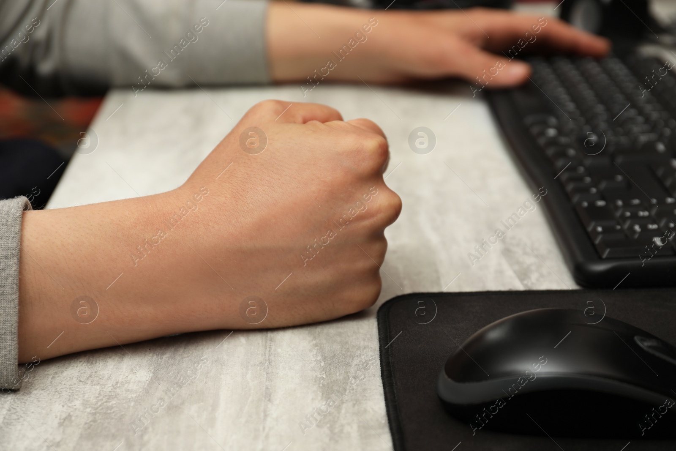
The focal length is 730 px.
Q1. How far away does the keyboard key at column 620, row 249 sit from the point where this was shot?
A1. 26.6 centimeters

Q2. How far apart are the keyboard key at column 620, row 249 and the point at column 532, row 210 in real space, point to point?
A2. 5.0 centimeters

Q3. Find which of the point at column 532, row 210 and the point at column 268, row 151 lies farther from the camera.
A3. the point at column 532, row 210

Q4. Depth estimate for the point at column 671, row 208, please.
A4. 27.8 centimeters

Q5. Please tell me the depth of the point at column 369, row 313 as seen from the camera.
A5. 26.3 centimeters

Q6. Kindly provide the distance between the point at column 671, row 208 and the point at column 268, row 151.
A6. 15.4 centimeters

